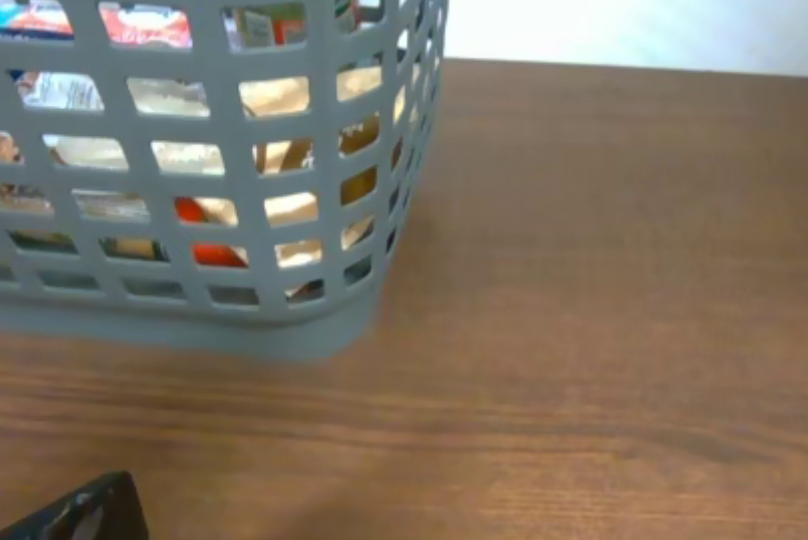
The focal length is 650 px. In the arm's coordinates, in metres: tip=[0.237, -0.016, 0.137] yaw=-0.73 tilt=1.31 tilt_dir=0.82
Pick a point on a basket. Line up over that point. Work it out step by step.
Basket: at (221, 251)
Going straight down, the gripper lands: below the image
Offset right in the image ~ -0.105 m
Offset up in the image ~ 0.156 m
Image right, in the arm's axes = (cos(yaw), sin(yaw)) = (cos(-0.73), sin(-0.73)) = (0.745, -0.667)
Image up, in the arm's axes = (-sin(yaw), cos(yaw)) = (0.667, 0.745)
Move = offset right * image right + offset up * image up = -0.105 * (0.745, -0.667) + 0.156 * (0.667, 0.745) = (0.026, 0.186) m
Goal = tip + move = (0.237, -0.016) + (0.026, 0.186) = (0.263, 0.170) m
Length of the move = sqrt(0.026**2 + 0.186**2) = 0.188 m
Lined up to begin with (within 0.02 m)? 0.188 >= 0.02, so no
